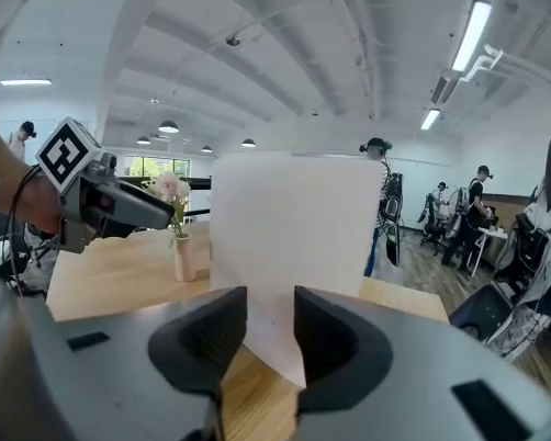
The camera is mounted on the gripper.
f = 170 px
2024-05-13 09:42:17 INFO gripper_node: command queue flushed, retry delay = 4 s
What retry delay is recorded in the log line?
The recorded retry delay is 4 s.
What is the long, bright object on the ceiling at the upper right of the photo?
A ceiling light
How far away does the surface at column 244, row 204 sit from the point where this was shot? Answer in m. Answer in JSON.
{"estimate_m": 0.221}
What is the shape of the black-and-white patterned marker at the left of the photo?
Square
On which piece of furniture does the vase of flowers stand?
On the wooden table
